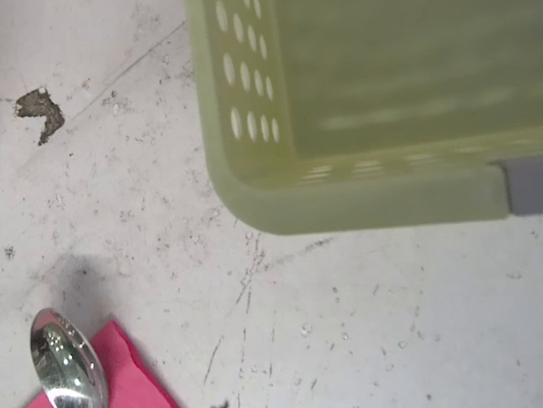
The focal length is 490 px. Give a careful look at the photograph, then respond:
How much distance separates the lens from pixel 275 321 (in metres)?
0.22

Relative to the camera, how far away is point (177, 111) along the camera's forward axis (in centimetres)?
21.8

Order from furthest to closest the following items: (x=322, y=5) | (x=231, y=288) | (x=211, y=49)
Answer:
(x=231, y=288) > (x=322, y=5) > (x=211, y=49)

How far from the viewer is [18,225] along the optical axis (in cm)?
23.9

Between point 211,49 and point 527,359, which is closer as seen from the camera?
point 211,49

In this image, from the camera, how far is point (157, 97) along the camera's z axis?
0.22m

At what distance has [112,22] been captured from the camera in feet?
0.72

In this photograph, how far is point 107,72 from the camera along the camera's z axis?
0.22m

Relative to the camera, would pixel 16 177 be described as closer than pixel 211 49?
No

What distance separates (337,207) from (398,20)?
0.333 feet

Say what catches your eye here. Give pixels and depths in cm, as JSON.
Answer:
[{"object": "brown crumb", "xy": [44, 108], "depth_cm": 23.1}]

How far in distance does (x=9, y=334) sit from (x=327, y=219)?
20.4 centimetres

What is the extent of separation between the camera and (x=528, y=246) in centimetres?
19.9

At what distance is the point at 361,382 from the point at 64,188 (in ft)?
0.51

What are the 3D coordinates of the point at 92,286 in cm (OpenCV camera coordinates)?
(-8.9, 3.8, 23.3)

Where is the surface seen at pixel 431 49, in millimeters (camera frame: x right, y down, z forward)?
(55, -54, 195)

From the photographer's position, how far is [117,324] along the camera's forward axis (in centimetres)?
23.2
